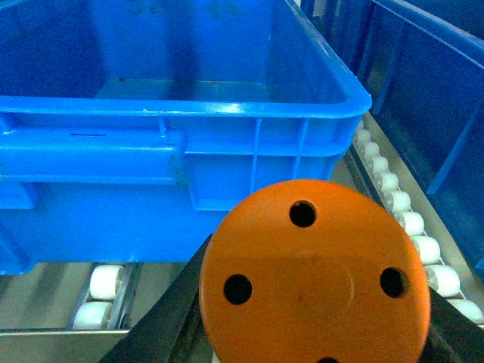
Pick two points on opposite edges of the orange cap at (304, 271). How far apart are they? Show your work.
True span ~ 4.8 cm
Edges: (200, 271), (424, 271)
Apparent span = 424 - 200 = 224 px
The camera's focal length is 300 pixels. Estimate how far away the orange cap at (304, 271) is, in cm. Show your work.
Depth = focal length * true span / apparent span = 300 * 4.8 / 224 = 6.4 cm
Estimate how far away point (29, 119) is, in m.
0.160
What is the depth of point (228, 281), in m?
0.065
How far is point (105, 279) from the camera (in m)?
0.261
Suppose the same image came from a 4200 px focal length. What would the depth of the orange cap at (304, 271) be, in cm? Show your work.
Depth = focal length * true span / apparent span = 4200 * 4.8 / 224 = 90.0 cm
